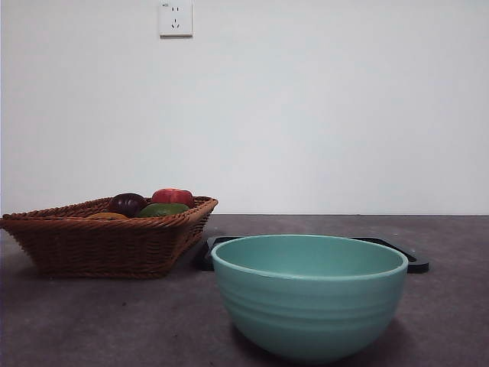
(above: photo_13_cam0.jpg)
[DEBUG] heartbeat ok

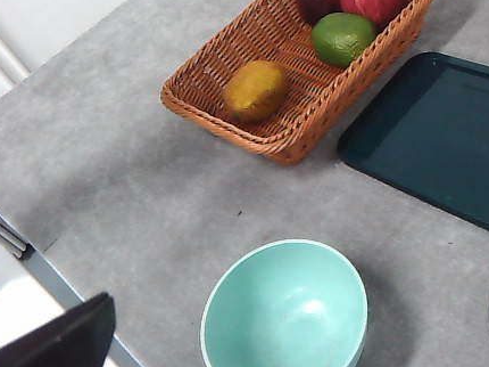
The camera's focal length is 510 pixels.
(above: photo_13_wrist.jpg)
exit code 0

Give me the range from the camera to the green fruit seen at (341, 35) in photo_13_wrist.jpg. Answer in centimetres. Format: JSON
{"value_cm": 52.4}
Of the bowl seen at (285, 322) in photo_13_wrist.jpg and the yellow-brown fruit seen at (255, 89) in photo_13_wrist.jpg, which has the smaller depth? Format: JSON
{"value": "bowl"}
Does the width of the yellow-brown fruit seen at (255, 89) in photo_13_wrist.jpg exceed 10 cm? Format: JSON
{"value": false}
